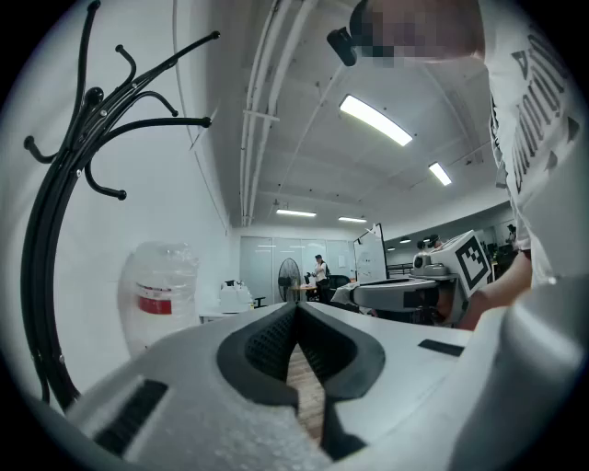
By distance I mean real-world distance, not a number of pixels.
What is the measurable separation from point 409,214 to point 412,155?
8.087ft

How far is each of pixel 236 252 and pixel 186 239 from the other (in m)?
3.230

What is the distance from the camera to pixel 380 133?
213.6 cm

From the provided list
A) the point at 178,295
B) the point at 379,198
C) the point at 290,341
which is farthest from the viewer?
the point at 379,198

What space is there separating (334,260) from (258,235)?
9.737ft

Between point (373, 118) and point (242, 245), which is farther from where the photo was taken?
point (242, 245)

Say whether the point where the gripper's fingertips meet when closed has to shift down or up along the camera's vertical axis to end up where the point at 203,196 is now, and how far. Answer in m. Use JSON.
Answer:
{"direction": "up", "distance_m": 0.481}

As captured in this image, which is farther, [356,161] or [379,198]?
[379,198]

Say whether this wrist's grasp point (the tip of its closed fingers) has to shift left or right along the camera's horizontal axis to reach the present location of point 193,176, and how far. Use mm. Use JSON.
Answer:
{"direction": "left", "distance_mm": 889}

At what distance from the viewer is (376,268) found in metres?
1.699

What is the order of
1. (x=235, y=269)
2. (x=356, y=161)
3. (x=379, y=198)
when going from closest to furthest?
(x=356, y=161) < (x=235, y=269) < (x=379, y=198)

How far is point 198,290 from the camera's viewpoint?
1254mm

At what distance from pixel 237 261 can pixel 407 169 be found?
5.542m

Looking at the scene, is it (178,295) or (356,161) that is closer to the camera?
(178,295)

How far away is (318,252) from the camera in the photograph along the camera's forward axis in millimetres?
5003

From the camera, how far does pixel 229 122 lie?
1.738 meters

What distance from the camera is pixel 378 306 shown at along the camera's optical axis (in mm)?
136

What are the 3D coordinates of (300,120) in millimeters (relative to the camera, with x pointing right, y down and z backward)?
(102, -2000, -2020)

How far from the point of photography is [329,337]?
0.066 metres

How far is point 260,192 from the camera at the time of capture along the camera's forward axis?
3873mm

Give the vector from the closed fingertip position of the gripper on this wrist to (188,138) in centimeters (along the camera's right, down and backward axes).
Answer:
(-78.5, -75.5, -63.3)

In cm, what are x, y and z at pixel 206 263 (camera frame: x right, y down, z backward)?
(-113.6, 38.1, -159.8)

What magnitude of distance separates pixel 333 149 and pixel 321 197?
189.1cm

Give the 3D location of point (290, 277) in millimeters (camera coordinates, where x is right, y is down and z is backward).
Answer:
(-73, 735, -2289)

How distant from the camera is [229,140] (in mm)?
2070

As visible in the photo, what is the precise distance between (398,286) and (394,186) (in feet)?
16.405

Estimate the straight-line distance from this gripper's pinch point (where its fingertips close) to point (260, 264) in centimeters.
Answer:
436.2
